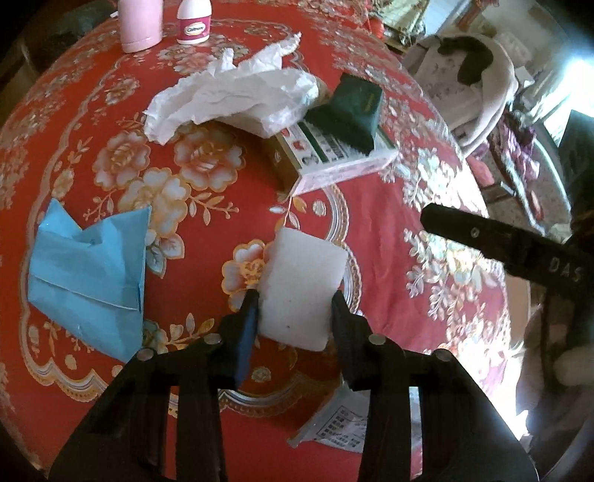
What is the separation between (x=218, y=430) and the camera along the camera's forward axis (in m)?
0.042

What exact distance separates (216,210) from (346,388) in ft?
0.433

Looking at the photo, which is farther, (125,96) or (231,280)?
(125,96)

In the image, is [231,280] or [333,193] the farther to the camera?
[333,193]

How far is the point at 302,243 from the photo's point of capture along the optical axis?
11.7cm

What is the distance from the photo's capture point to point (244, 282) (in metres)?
0.133

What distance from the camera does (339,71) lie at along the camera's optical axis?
254 mm

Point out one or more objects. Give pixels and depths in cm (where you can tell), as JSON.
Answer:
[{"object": "red floral tablecloth", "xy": [371, 223], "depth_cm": 17.2}, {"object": "folded blue paper", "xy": [89, 274]}, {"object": "crumpled white tissue", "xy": [230, 96], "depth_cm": 12.6}, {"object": "white foam block", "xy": [303, 289], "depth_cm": 11.1}]

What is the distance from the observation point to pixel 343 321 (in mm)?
92

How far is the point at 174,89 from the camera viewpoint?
0.117m

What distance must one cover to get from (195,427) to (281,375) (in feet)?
0.288

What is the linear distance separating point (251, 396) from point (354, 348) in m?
0.078

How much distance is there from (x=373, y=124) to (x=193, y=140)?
13.7cm

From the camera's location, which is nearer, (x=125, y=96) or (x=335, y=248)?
(x=335, y=248)

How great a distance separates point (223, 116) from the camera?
0.134m

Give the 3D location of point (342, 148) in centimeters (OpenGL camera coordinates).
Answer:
(3.5, 6.8, -15.2)

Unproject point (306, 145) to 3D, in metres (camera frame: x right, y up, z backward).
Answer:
(0.009, 0.065, -0.144)

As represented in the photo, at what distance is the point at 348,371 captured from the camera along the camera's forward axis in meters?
0.071
